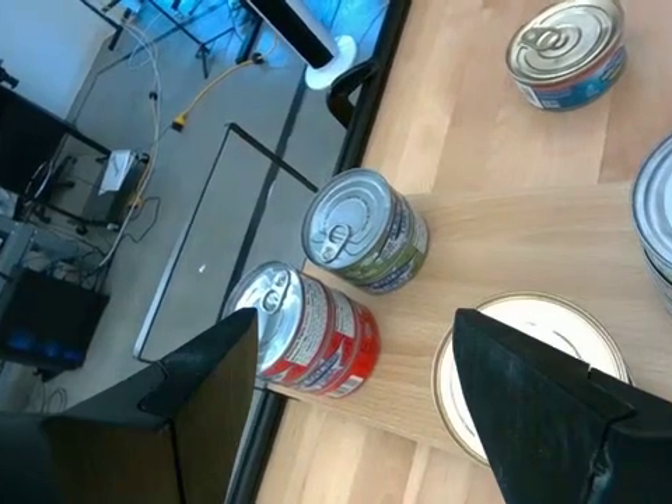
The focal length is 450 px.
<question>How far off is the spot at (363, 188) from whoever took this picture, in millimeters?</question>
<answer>353 mm</answer>
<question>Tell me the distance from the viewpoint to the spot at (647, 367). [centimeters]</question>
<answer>26 cm</answer>
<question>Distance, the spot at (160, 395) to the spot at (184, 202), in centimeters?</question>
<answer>256 cm</answer>
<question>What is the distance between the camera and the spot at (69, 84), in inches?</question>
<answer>153 in</answer>
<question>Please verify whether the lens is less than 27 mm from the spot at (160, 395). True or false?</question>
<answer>false</answer>
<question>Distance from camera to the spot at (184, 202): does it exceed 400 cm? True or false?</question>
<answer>false</answer>
